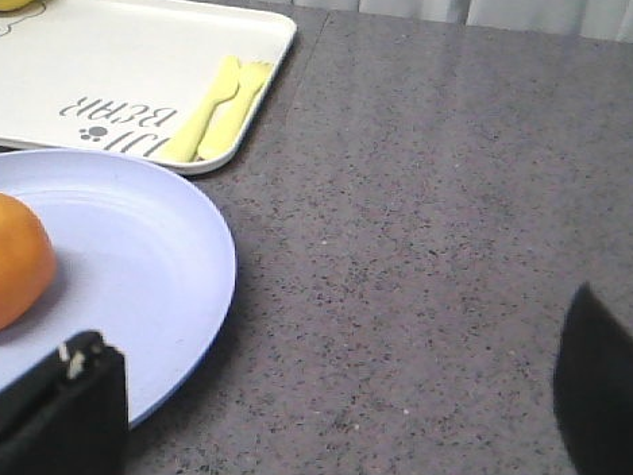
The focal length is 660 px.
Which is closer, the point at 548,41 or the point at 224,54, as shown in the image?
the point at 224,54

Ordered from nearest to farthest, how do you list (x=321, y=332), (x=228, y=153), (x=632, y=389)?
(x=632, y=389) → (x=321, y=332) → (x=228, y=153)

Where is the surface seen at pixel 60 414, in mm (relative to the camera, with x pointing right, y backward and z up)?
(-36, -95, -24)

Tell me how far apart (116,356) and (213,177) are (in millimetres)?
351

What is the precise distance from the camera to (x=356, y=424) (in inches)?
12.65

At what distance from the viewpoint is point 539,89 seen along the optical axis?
57.6cm

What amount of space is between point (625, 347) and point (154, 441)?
254 millimetres

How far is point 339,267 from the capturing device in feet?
1.310

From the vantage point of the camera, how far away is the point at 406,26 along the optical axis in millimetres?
664

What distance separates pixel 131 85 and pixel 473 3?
0.354 m

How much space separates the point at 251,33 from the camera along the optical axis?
626mm

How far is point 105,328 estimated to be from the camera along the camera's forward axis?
354 millimetres

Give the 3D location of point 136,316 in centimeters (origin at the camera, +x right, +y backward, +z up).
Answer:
(-9.5, -36.0, -4.2)

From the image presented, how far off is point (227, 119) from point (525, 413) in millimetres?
299

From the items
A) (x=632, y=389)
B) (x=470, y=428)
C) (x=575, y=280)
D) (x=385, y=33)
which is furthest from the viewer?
(x=385, y=33)

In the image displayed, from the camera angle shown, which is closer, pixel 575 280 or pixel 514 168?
pixel 575 280

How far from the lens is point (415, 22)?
0.673m

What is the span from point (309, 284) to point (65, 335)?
133 millimetres

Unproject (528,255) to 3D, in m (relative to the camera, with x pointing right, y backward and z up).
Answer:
(0.132, -0.415, -0.011)

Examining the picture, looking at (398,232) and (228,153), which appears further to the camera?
(228,153)

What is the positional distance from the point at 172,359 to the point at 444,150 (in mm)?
266

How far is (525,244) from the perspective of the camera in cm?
42.2

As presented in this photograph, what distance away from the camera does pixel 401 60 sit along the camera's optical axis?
0.606 meters
